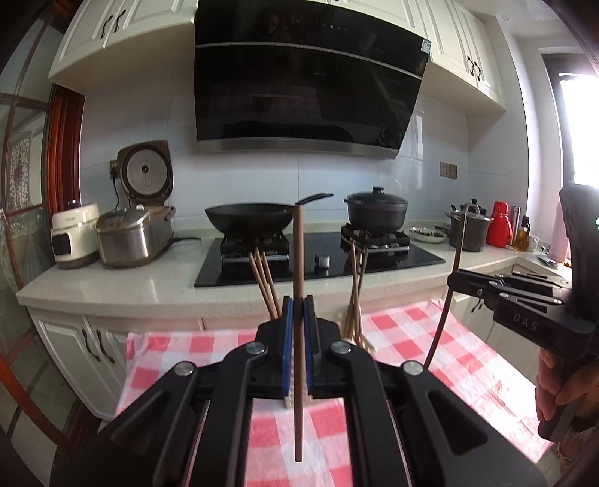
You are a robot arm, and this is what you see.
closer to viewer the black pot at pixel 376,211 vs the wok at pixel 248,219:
the wok
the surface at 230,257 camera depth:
68.7 cm
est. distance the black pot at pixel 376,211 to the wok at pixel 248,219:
42.5 cm
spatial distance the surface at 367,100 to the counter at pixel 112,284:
112.0 cm
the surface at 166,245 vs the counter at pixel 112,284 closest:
the counter at pixel 112,284
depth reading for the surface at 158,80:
73.0 cm
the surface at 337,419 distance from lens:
29.5 cm
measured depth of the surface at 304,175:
104.0 cm
